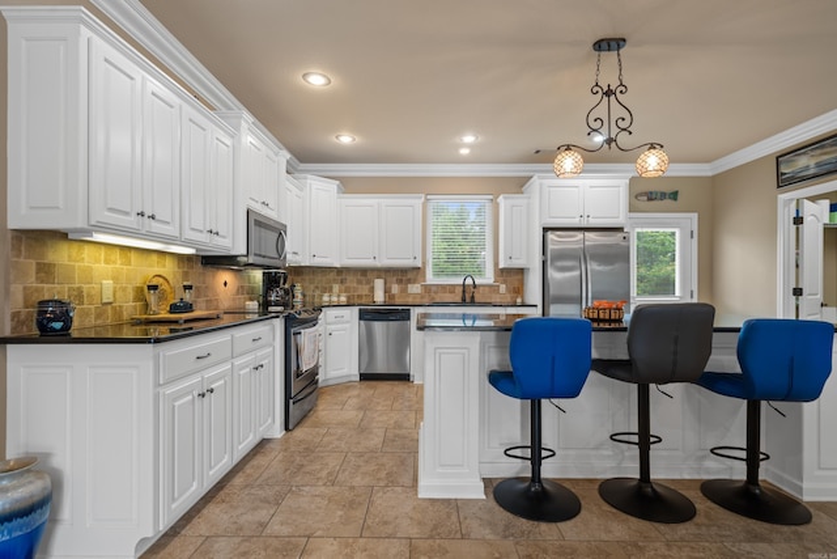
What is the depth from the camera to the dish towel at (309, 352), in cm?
369.9
